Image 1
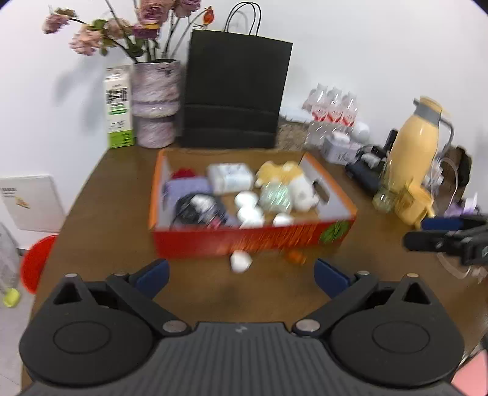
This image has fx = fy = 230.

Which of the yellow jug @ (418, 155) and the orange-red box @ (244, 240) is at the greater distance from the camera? The yellow jug.
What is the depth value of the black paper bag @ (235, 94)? 53.4 cm.
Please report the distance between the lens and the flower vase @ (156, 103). 50.2 cm.
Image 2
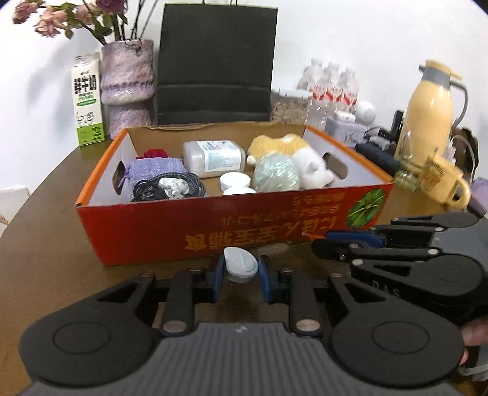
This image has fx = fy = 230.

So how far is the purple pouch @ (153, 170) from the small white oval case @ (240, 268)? 21.0 cm.
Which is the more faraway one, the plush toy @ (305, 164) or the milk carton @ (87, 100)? The milk carton.
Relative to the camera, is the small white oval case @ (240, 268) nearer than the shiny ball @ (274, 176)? Yes.
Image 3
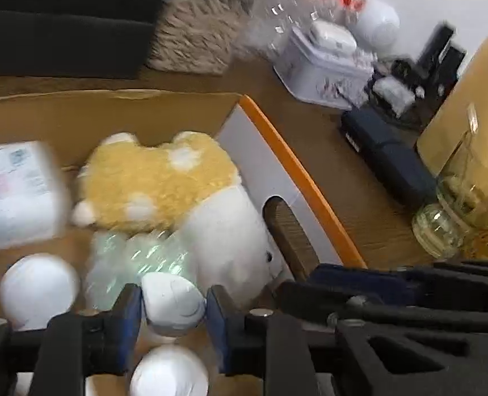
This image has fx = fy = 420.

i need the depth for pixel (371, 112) 50.4 cm.
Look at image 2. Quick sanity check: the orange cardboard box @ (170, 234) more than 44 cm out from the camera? No.
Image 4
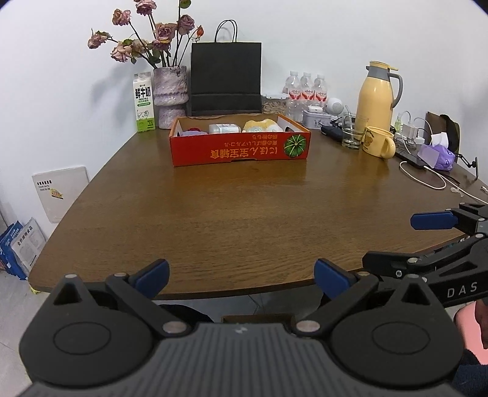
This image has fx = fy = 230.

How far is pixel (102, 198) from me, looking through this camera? 38.5 cm.
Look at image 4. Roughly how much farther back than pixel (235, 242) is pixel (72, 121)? 50.2 cm.
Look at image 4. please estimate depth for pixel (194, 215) 34.7 cm.
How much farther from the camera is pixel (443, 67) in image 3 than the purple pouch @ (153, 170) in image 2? 41.1 cm.
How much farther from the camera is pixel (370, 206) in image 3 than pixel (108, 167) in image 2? 18.7 cm.
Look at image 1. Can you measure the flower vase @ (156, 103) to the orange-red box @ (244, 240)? 41.6 cm.
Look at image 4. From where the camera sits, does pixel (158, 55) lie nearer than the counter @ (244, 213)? No.
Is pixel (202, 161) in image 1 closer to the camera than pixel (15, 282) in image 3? No.
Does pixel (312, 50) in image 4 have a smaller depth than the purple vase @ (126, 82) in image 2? No.
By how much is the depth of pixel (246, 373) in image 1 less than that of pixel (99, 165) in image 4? 89.5 cm.
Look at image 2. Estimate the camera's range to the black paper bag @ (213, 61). 41.8 cm.
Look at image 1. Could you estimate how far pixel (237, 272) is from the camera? 32.5 cm.
